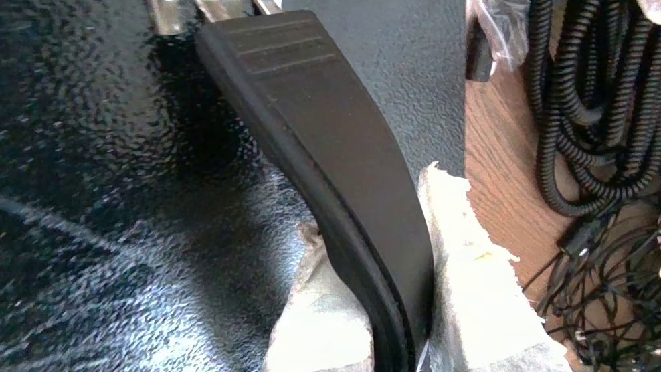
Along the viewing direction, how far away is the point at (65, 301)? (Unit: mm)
Looks like 216 millimetres.

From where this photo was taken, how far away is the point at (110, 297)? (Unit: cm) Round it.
The point at (110, 297) sits about 23 centimetres away.

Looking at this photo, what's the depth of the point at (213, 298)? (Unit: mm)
Maybe 255 millimetres.

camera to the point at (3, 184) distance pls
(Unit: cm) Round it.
It's about 18 centimetres away.

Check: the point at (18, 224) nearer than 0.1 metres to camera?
no

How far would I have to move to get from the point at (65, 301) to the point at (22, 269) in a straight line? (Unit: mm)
Just about 25 millimetres.

